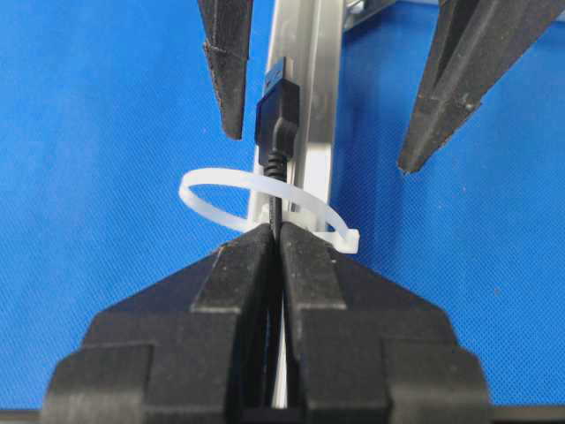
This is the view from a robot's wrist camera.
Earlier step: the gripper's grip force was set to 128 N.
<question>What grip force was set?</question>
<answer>The grip force was set to 128 N.</answer>
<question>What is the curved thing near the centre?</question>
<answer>A thin white looped strip</answer>
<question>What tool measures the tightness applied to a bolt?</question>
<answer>A torque wrench</answer>
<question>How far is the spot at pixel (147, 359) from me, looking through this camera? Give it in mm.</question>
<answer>Approximately 77 mm.</answer>
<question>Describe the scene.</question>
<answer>Black gripper parts reach in from the bottom and top of the view over a blue textured surface. Between them are a pale metal bar, a curved white strip and a small black piece with a thin dark strand running down from it.</answer>
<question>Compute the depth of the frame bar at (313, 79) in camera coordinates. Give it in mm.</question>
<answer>Approximately 229 mm.</answer>
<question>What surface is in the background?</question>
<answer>A blue textured surface</answer>
